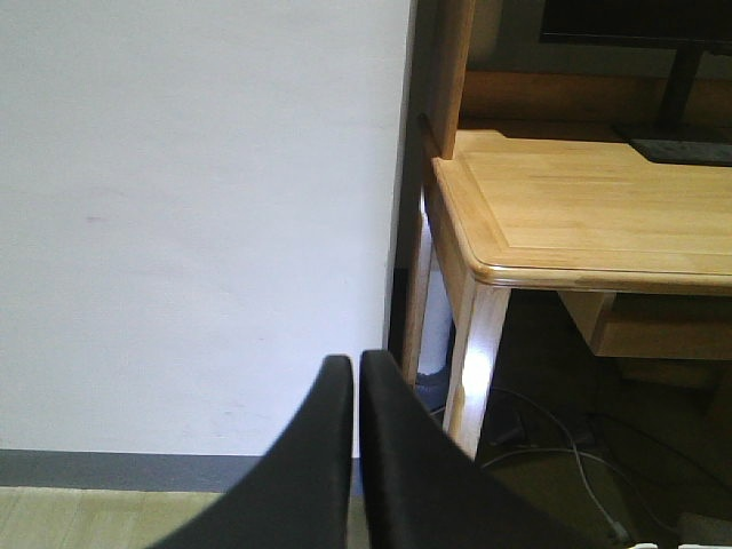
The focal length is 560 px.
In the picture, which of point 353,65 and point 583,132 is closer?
point 353,65

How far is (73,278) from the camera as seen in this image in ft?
2.927

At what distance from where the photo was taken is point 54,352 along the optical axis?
96.0 centimetres

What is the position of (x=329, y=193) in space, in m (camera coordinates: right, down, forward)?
(-0.034, -0.086, 0.831)

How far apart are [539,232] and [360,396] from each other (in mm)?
557

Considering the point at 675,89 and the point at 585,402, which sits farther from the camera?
the point at 585,402

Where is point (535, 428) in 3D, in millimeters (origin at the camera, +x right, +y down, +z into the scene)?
(433, 417, 1354)

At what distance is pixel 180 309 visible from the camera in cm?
92.4

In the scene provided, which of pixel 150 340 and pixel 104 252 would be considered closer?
pixel 104 252

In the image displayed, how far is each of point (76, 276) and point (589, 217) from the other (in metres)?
0.745

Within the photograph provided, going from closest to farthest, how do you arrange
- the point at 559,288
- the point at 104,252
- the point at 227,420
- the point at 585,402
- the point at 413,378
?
the point at 559,288
the point at 104,252
the point at 227,420
the point at 413,378
the point at 585,402

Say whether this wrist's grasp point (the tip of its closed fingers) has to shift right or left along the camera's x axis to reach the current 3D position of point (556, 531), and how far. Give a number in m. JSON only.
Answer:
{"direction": "right", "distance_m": 0.021}

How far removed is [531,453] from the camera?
1.293m

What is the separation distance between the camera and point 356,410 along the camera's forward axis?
115 mm

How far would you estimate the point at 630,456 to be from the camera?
1.290 m

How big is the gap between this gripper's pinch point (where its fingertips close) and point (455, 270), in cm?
53.3

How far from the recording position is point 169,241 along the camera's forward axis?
0.865 metres

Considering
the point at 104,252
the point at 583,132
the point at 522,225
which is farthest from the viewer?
the point at 583,132

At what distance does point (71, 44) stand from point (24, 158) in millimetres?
218

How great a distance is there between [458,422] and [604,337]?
0.649ft

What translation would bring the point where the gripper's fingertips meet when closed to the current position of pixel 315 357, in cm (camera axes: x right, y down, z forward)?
(-6.5, 15.1, 85.5)

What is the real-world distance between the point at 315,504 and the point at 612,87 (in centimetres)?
105.8

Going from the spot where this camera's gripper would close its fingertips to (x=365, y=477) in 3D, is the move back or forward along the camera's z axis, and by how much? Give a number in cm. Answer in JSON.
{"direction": "back", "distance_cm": 2.1}

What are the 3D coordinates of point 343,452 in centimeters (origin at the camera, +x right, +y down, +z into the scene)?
(-0.1, 2.8, 8.1)

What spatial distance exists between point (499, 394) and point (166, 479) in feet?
2.654

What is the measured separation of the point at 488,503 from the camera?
0.219 ft

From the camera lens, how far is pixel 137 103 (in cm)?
76.4
